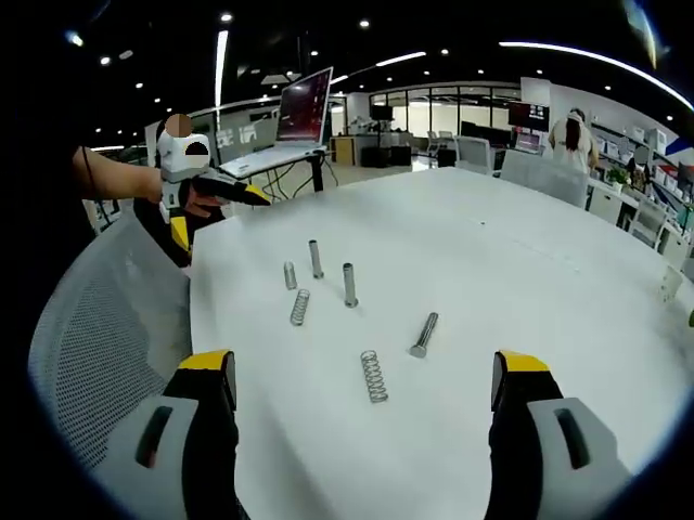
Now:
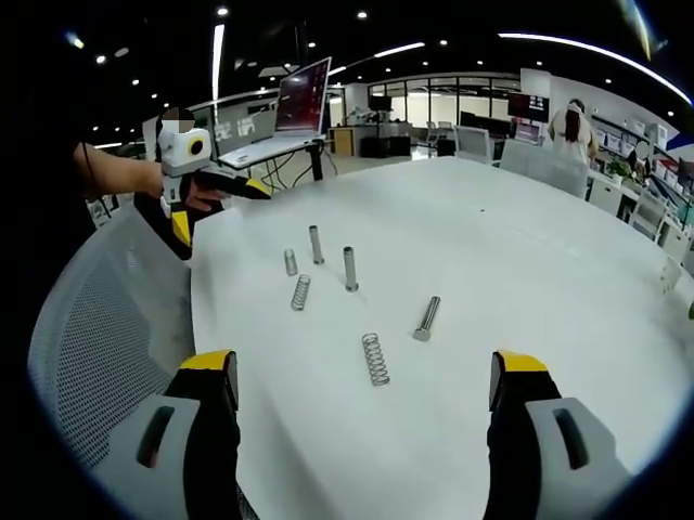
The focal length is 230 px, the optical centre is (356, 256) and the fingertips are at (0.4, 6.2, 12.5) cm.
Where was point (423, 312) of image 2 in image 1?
[420, 328]
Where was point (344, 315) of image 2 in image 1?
[343, 331]
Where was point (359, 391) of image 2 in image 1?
[357, 407]
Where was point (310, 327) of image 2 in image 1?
[310, 343]
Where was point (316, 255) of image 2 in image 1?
[315, 268]
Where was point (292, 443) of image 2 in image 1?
[291, 451]
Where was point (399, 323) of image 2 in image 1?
[397, 339]
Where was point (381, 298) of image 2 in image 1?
[380, 313]
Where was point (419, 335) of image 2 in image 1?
[415, 352]
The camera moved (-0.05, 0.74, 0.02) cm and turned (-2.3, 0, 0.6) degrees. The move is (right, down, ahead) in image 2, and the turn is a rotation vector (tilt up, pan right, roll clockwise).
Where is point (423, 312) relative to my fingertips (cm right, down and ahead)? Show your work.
Match in image 1: (420, 328)
Lens distortion: small
Without the rotation = (420, 328) rotated by (2.3, 0, -0.6) degrees = (420, 317)
Parallax in y = 317 - 312 = 5 px, too small to triangulate
Estimated depth ≈ 24.5 cm
Right of the camera ≈ 7.4 cm
Down from the camera ≈ 6.3 cm
From the fingertips = (right, down, depth) - fingertips = (7.4, 6.3, 24.5) - (0.4, 6.2, 12.5) = (7.0, 0.1, 12.0) cm
Between the fingers? no
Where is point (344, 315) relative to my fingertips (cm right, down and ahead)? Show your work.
Match in image 1: (343, 331)
Lens distortion: small
Without the rotation = (343, 331) rotated by (2.3, 0, -0.6) degrees = (344, 321)
Parallax in y = 321 - 315 = 6 px, too small to triangulate
Estimated depth ≈ 25.0 cm
Right of the camera ≈ -1.4 cm
Down from the camera ≈ 6.7 cm
From the fingertips = (right, down, depth) - fingertips = (-1.4, 6.7, 25.0) - (0.4, 6.2, 12.5) = (-1.8, 0.5, 12.5) cm
Between the fingers? no
